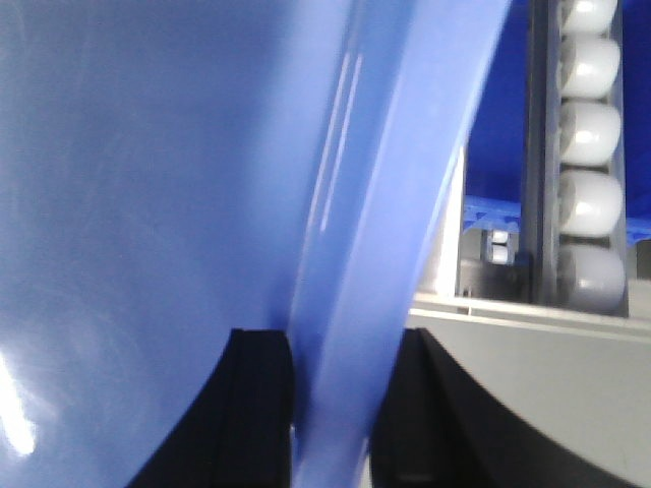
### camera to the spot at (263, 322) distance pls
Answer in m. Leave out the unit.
0.181

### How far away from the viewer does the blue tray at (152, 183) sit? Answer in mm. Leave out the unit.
183

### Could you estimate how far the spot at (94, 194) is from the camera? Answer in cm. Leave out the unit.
18.0

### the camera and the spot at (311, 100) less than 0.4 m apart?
yes

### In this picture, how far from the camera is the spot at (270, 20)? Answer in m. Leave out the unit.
0.191

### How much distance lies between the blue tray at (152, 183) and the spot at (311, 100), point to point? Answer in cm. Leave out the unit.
6.5

